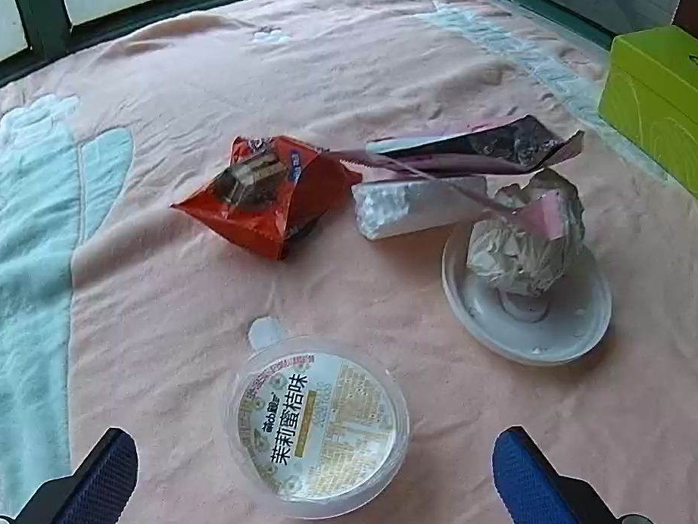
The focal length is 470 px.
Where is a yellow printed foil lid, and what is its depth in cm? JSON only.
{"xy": [316, 424], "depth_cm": 16.5}
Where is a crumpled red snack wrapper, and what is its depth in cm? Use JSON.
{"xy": [271, 194], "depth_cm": 24.4}
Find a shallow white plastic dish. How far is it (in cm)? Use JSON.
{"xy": [558, 327], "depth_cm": 21.8}
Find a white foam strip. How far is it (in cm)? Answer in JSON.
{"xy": [415, 208], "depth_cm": 21.3}
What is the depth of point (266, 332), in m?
0.225
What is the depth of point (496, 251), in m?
0.196
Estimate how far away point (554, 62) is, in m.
0.420
